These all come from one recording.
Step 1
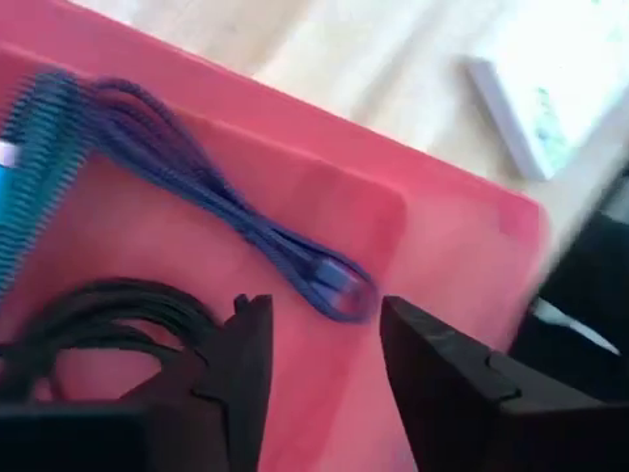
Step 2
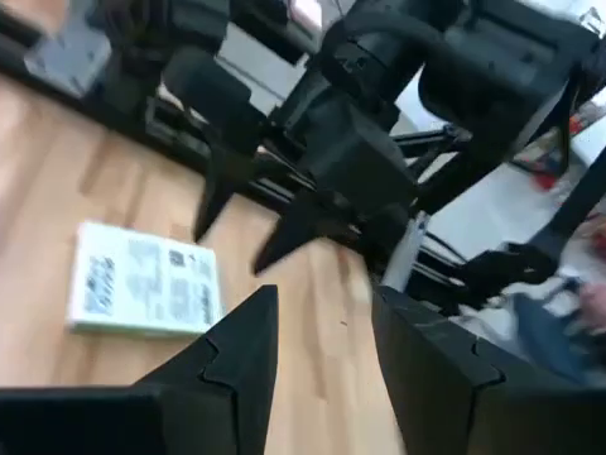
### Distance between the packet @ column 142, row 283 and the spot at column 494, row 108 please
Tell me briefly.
roughly 26.6 cm

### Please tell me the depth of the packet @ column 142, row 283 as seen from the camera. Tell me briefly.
About 31.2 cm from the camera.

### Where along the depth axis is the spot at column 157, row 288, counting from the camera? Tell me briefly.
31.8 cm or so.

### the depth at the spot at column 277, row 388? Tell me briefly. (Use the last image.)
Maybe 35.4 cm.

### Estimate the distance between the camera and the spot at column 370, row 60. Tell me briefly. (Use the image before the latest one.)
18.7 cm, roughly.

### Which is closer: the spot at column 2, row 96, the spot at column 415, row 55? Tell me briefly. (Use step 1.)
The closer one is the spot at column 2, row 96.

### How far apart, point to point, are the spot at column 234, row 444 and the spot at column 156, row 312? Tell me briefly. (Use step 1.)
About 9.7 cm.

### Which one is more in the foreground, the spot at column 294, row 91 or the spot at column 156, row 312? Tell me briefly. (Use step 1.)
The spot at column 156, row 312 is nearer the lens.

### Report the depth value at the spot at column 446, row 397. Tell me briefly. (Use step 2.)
Roughly 6.7 cm.

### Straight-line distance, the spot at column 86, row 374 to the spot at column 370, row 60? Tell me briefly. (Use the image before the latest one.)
About 17.6 cm apart.

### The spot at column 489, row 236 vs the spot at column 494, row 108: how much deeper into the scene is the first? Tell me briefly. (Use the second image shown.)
by 339.6 cm

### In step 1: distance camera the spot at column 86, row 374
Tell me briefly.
16.2 cm.

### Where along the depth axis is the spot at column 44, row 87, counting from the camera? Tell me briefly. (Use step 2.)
The spot at column 44, row 87 sits about 37.4 cm away.

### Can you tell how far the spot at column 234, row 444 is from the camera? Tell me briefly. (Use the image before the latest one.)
I'd estimate 6.4 cm.

